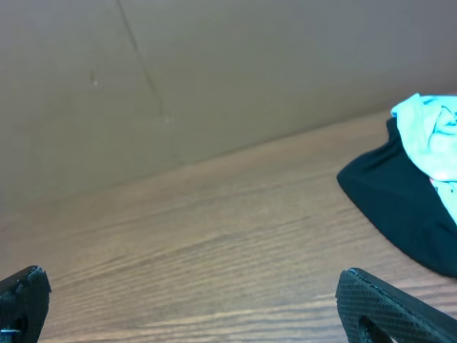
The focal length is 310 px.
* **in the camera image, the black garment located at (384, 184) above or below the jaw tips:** above
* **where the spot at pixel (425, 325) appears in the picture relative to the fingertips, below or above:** below
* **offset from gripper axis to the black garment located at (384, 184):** right: 231 mm and down: 100 mm
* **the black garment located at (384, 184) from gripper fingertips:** 364 mm
